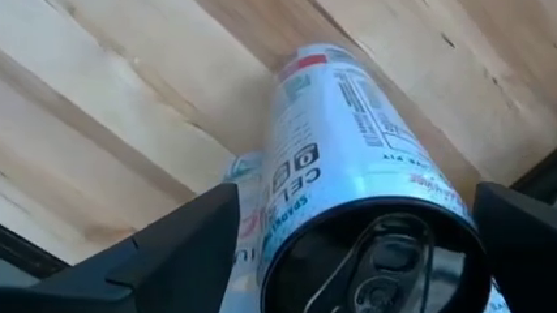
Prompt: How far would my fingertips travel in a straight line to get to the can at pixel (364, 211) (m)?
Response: 0.017 m

